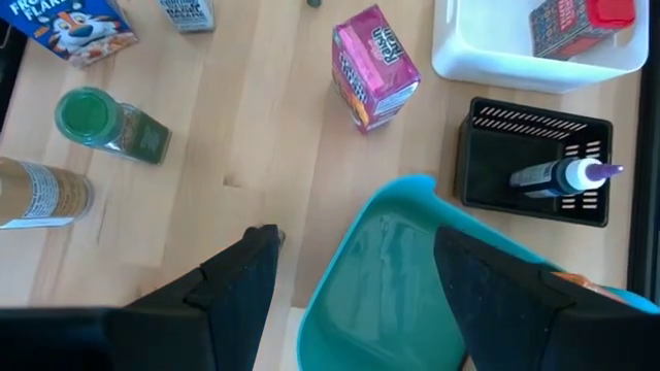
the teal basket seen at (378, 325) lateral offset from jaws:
43 millimeters right
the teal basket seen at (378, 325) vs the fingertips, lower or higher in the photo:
Lower
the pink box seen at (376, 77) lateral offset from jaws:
26 millimeters right
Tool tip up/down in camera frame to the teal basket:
Down
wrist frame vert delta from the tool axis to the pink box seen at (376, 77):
42 millimeters up
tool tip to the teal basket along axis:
183 millimeters
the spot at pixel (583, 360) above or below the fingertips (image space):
Below
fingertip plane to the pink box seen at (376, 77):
173 millimeters
